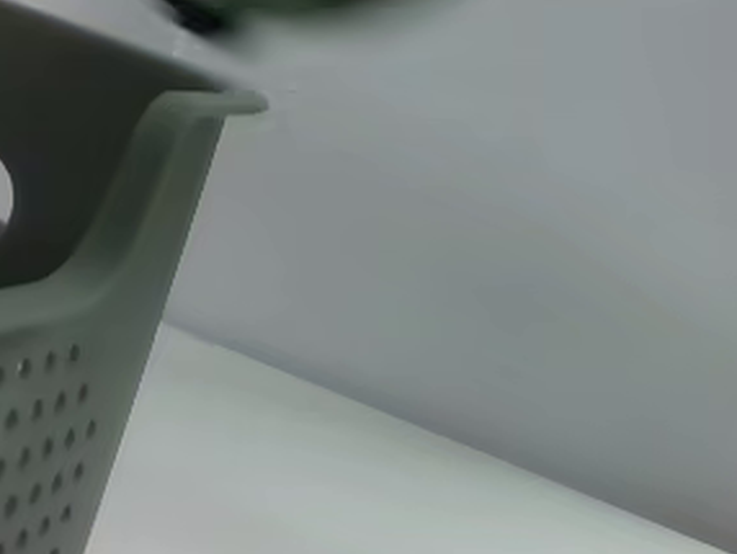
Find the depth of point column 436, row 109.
866 mm

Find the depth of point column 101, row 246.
299 mm

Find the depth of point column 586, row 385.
869 mm

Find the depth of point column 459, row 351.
883 mm

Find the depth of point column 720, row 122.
832 mm

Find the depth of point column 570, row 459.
877 mm

